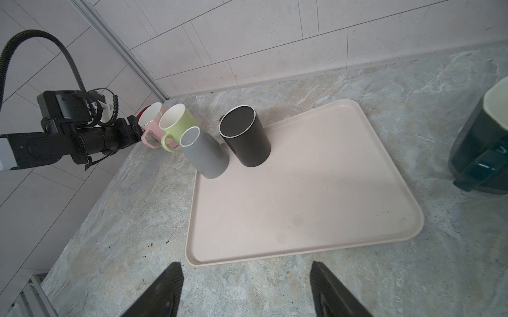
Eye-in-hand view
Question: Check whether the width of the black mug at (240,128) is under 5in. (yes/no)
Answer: Yes

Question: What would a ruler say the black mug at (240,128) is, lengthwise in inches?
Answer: Roughly 4.8in

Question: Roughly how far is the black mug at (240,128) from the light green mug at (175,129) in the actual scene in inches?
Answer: Roughly 7.9in

